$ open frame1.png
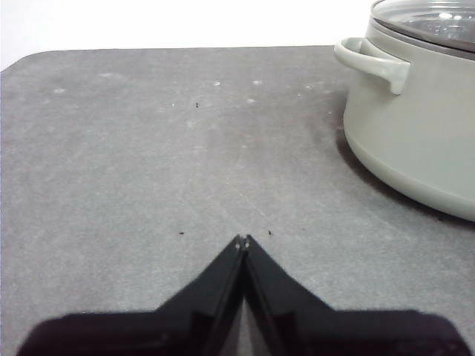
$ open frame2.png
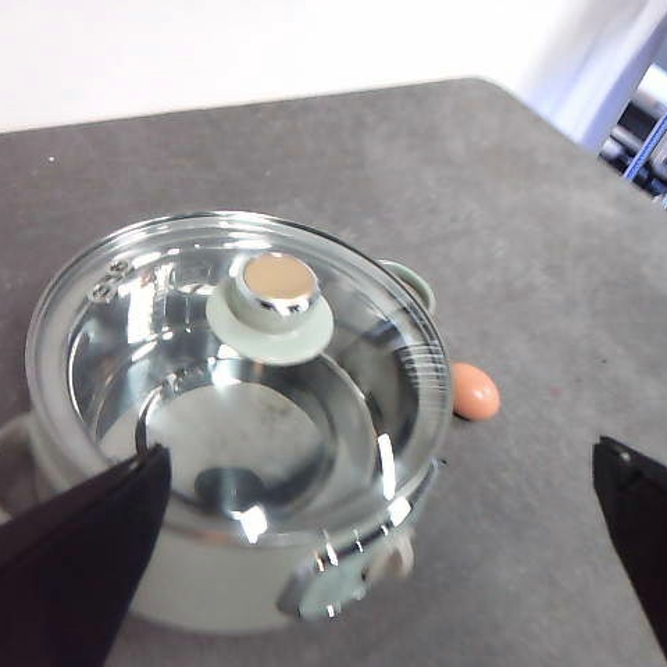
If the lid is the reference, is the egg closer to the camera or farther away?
Farther
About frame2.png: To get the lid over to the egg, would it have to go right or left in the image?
Right
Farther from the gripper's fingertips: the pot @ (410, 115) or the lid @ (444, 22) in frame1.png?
The lid
